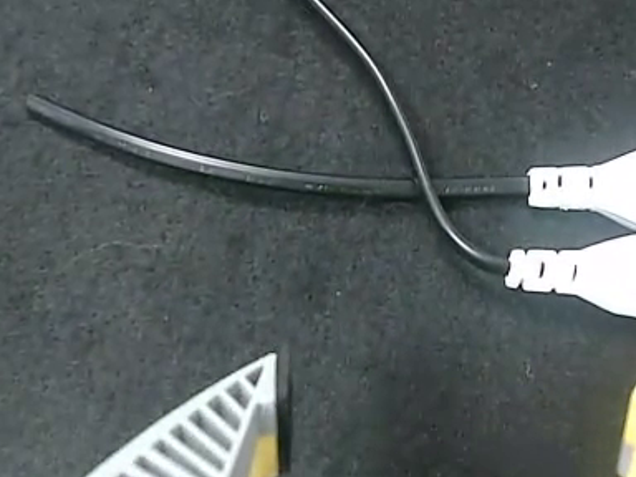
> Can you tell how far pixel (14, 244) is from the camera in cm?
18.0 cm
> Less than 10 cm from the camera: is that where pixel (545, 355) is? Yes or no?
no
> depth from camera for pixel (368, 280)
[cm]
17.8 cm
> Please tell me the depth of pixel (439, 20) as seen from the camera. [cm]
19.9 cm
> how far away is pixel (439, 20) from pixel (368, 280)
[cm]
7.3 cm
> Estimate the distance between the camera and pixel (590, 219). [cm]
18.2 cm
> camera to pixel (467, 474) distance pls
[cm]
16.5 cm
